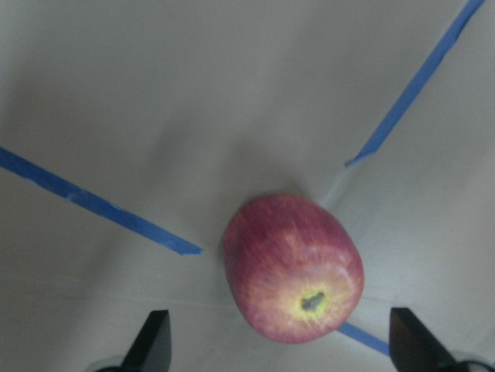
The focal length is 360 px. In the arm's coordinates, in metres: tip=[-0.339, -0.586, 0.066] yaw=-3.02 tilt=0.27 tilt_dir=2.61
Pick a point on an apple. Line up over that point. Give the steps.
Apple: pixel (295, 271)
Where the gripper would land: (261, 281)
Gap right in the image ≈ 0.017 m
Gap up in the image ≈ 0.006 m
Image right, in the arm's axes = (cos(yaw), sin(yaw)) = (cos(-3.02), sin(-3.02)) = (-0.993, -0.121)
Image up, in the arm's axes = (-sin(yaw), cos(yaw)) = (0.121, -0.993)
Move = gap right · image right + gap up · image up = 0.017 · (-0.993, -0.121) + 0.006 · (0.121, -0.993) = (-0.016, -0.008) m
Goal = tip + move = (-0.339, -0.586) + (-0.016, -0.008) = (-0.355, -0.594) m
Length of the move = √((-0.016)² + (-0.008)²) = 0.018 m
Lined up before moving (within 0.02 m)? 0.018 < 0.02, so yes
